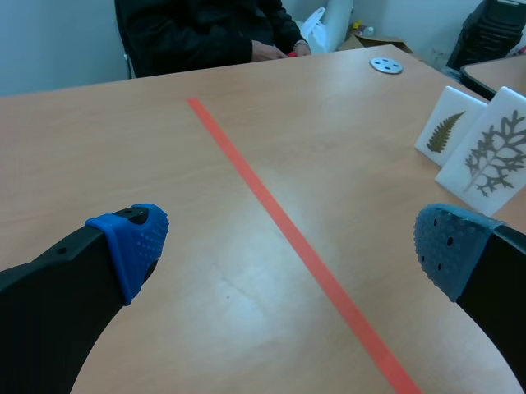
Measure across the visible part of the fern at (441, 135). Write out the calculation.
True span ~ 5.8 cm
Edge pixels: (432, 151), (453, 115)
Span in the image = sqrt((453 - 432)**2 + (151 - 115)**2) = 42 px
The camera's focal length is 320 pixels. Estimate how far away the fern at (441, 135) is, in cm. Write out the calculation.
Depth = focal length * true span / span in the image = 320 * 5.8 / 42 = 44.2 cm
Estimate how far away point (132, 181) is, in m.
0.40
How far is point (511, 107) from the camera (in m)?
0.36
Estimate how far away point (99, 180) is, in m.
0.40
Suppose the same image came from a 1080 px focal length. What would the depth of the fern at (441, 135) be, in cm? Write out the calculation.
Depth = focal length * true span / span in the image = 1080 * 5.8 / 42 = 149.1 cm
